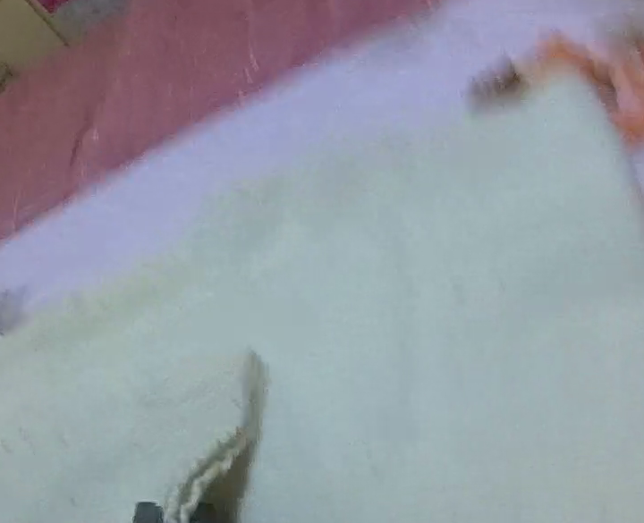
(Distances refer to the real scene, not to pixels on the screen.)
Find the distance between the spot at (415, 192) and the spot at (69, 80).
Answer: That's roughly 149.6 centimeters.
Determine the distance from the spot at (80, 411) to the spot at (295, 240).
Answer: Approximately 8.8 centimeters.
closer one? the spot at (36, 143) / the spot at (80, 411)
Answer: Looks like the spot at (80, 411).
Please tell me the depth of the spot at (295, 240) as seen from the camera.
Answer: The camera is 21.7 centimeters from the spot at (295, 240).
